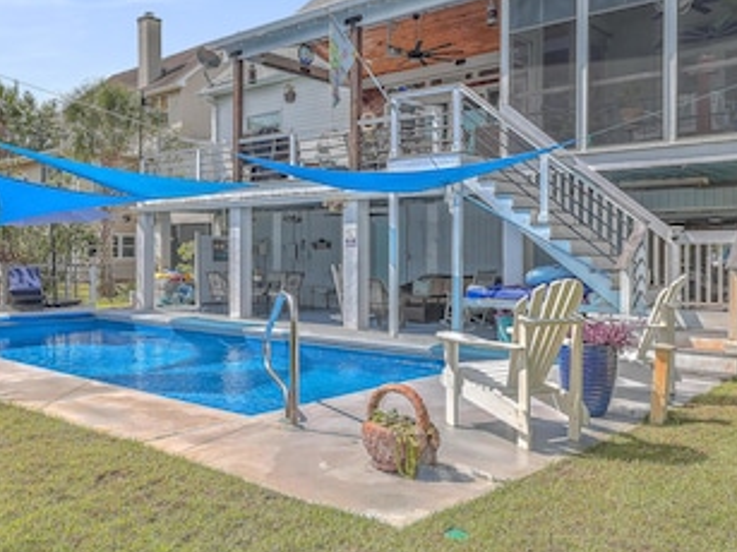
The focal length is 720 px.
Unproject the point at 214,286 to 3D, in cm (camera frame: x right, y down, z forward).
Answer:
(-354, 23, 1648)

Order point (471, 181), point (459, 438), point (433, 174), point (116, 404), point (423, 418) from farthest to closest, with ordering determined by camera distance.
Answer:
point (471, 181)
point (433, 174)
point (116, 404)
point (459, 438)
point (423, 418)

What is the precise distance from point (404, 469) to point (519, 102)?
314 inches

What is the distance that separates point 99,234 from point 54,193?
1162 cm

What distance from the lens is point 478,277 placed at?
1470 cm

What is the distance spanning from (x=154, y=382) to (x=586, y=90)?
715 cm

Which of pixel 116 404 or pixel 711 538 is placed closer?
pixel 711 538

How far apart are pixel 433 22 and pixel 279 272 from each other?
23.2 feet

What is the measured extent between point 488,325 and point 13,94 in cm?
1769

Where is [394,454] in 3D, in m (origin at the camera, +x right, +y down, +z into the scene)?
(0.16, 1.10, 4.50)

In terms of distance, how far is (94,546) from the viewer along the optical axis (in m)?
3.38

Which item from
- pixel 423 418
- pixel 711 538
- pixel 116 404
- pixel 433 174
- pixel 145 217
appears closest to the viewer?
pixel 711 538

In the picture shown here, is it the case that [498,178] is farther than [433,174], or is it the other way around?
[498,178]

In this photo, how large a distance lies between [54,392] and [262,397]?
2.15m

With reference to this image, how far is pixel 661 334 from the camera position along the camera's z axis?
5916mm

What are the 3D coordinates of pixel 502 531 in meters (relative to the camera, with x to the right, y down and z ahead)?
(0.66, 1.26, 3.65)

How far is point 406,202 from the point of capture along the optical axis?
1447 centimetres

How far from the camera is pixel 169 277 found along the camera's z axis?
1852 cm

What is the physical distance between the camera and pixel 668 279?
872 cm

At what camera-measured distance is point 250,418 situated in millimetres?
5910

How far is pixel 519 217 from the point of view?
9.99 m

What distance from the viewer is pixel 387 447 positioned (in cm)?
453

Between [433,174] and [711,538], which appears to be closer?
[711,538]
